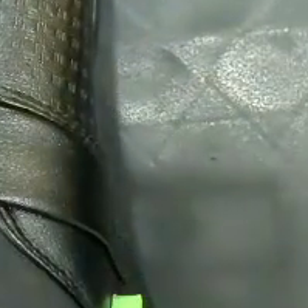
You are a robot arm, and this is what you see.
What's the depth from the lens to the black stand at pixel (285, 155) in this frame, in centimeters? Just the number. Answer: 22.2
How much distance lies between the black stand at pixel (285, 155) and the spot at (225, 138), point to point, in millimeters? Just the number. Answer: 25
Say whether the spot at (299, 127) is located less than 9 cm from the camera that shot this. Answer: no
